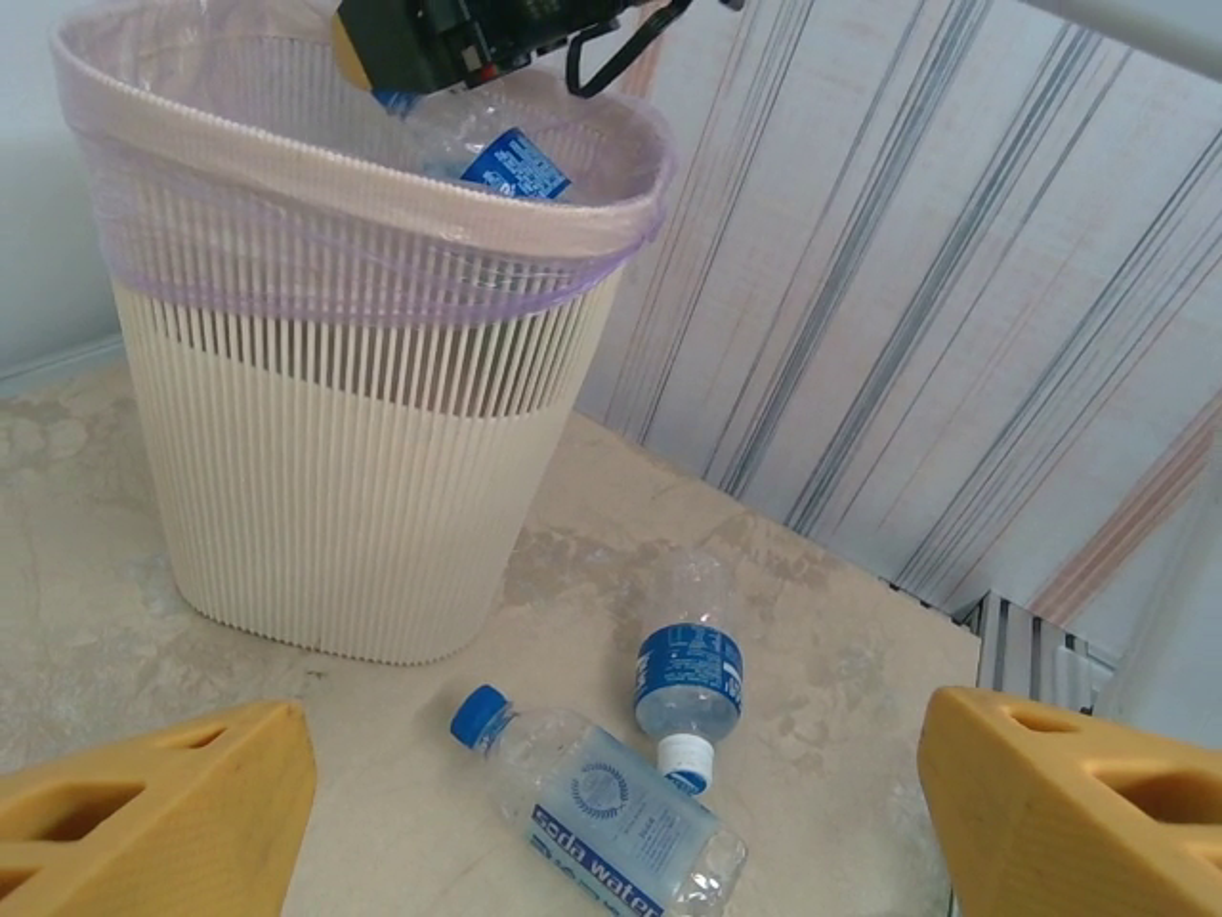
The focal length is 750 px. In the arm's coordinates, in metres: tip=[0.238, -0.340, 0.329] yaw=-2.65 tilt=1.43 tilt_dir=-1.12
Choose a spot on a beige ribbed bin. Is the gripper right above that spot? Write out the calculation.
Beige ribbed bin: pixel (363, 339)
Going straight down, the gripper lands: below the picture
Offset right in the picture: about -0.082 m
Offset up in the picture: about 0.216 m
Picture right, in the arm's axes = (cos(yaw), sin(yaw)) = (cos(-2.65), sin(-2.65)) = (-0.882, -0.472)
Picture up, in the arm's axes = (-sin(yaw), cos(yaw)) = (0.472, -0.882)
Move = offset right * picture right + offset up * picture up = -0.082 * (-0.882, -0.472) + 0.216 * (0.472, -0.882) = (0.174, -0.152) m
New position = tip + move = (0.238, -0.340) + (0.174, -0.152) = (0.412, -0.492) m
Length of the move = sqrt(0.174^2 + (-0.152)^2) = 0.231 m
Lined up (within 0.02 m)? 0.231 >= 0.02, so no
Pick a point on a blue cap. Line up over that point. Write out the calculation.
Blue cap: pixel (485, 705)
Going straight down, the gripper lands: below the picture
Offset right in the picture: about 0.005 m
Offset up in the picture: about 0.194 m
Picture right, in the arm's axes = (cos(yaw), sin(yaw)) = (cos(-2.65), sin(-2.65)) = (-0.882, -0.472)
Picture up, in the arm's axes = (-sin(yaw), cos(yaw)) = (0.472, -0.882)
Move = offset right * picture right + offset up * picture up = 0.005 * (-0.882, -0.472) + 0.194 * (0.472, -0.882) = (0.087, -0.173) m
New position = tip + move = (0.238, -0.340) + (0.087, -0.173) = (0.325, -0.513) m
Length of the move = sqrt(0.087^2 + (-0.173)^2) = 0.194 m
Lined up before moving (within 0.02 m)? 0.194 >= 0.02, so no
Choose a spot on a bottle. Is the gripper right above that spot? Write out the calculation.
Bottle: pixel (646, 851)
Going straight down, the gripper lands: below the picture
Offset right in the picture: about 0.090 m
Offset up in the picture: about 0.124 m
Picture right, in the arm's axes = (cos(yaw), sin(yaw)) = (cos(-2.65), sin(-2.65)) = (-0.882, -0.472)
Picture up, in the arm's axes = (-sin(yaw), cos(yaw)) = (0.472, -0.882)
Move = offset right * picture right + offset up * picture up = 0.090 * (-0.882, -0.472) + 0.124 * (0.472, -0.882) = (-0.021, -0.152) m
New position = tip + move = (0.238, -0.340) + (-0.021, -0.152) = (0.217, -0.492) m
Length of the move = sqrt((-0.021)^2 + (-0.152)^2) = 0.153 m
Lined up (within 0.02 m)? 0.153 >= 0.02, so no
